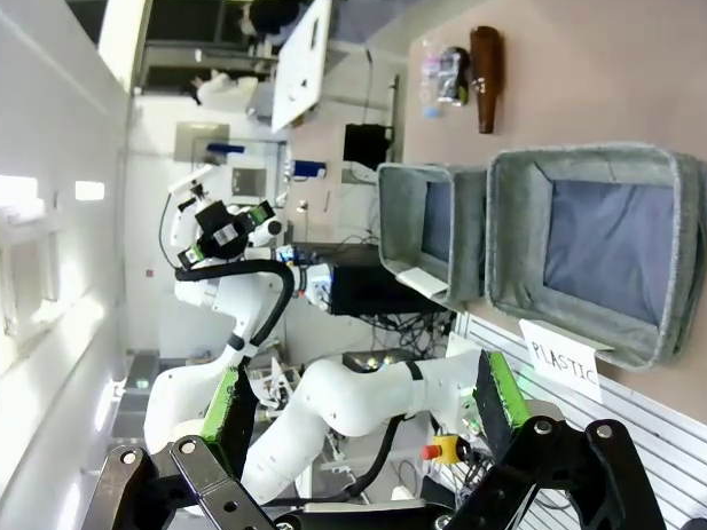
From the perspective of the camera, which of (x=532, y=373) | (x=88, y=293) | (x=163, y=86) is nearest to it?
(x=532, y=373)

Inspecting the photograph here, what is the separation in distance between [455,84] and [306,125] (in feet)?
4.925

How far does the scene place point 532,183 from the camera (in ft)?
1.817

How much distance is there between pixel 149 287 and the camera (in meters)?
5.002

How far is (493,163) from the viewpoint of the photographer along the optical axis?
0.527 meters

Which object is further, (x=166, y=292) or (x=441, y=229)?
(x=166, y=292)

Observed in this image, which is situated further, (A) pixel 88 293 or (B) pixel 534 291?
(A) pixel 88 293

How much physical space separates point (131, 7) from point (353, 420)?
524.8 centimetres

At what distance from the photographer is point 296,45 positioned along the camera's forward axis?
196.8 cm

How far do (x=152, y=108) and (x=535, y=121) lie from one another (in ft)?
17.428

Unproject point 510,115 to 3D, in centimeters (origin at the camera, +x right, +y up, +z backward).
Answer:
(26.1, 25.0, -63.3)

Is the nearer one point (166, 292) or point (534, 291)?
point (534, 291)

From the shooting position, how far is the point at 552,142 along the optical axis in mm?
549

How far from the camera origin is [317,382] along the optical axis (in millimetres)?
767

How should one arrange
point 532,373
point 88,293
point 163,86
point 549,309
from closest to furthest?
point 549,309 < point 532,373 < point 88,293 < point 163,86

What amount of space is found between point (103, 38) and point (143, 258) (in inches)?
112.05

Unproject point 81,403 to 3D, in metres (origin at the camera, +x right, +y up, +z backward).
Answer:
(-2.327, -1.183, -2.914)

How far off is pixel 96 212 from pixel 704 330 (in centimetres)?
455.3

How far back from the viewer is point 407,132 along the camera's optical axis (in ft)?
3.196

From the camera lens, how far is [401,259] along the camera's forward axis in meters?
0.903

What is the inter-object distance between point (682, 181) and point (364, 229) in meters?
2.819

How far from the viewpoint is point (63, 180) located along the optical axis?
9.063 ft

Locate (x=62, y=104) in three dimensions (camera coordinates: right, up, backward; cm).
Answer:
(-227.9, 126.7, -254.3)
